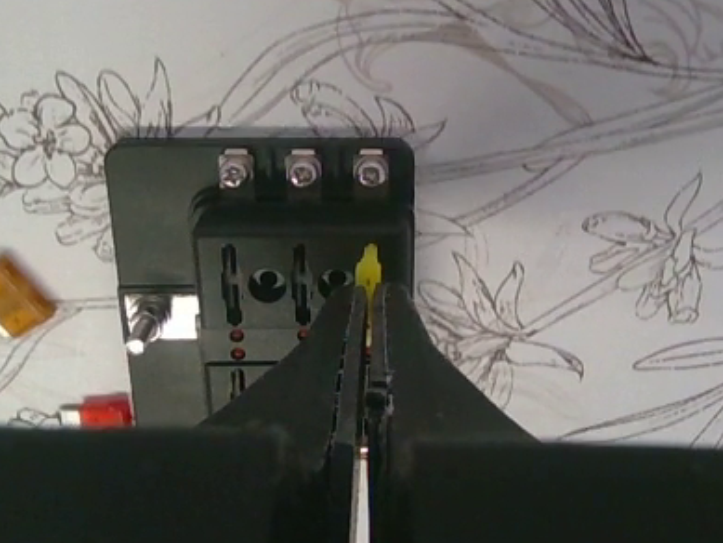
(1) What's the distance to pixel (528, 237) from the camera position? No need to be exact. Reply in plain English.
Solution: The z-distance from the camera to pixel (528, 237) is 18 cm.
(2) So how far is pixel (450, 123) from pixel (276, 125)? No need to be exact. Reply in plain English.
Solution: A straight line from pixel (450, 123) to pixel (276, 125) would be 4 cm long.
(3) Find the depth of pixel (348, 12). No need to be exact. Reply in plain English.
Solution: Seen from the camera, pixel (348, 12) lies at a depth of 16 cm.
(4) Depth to pixel (341, 75), please. No need to be exact. Reply in plain English.
Solution: Pixel (341, 75) lies at roughly 16 cm from the camera.
(5) Tell me the distance from the viewpoint to pixel (186, 30). No need to be exact. Reply in plain English.
Solution: From the lens, pixel (186, 30) is about 16 cm away.
